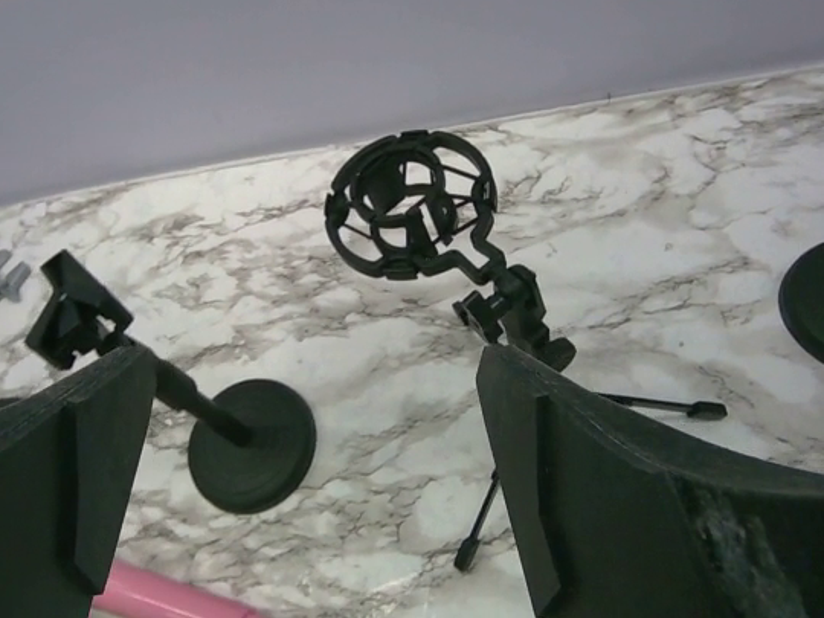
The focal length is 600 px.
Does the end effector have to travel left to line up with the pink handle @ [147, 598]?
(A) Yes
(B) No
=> A
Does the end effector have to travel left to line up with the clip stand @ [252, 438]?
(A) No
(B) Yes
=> B
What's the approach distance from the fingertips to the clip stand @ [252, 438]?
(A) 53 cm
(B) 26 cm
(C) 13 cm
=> C
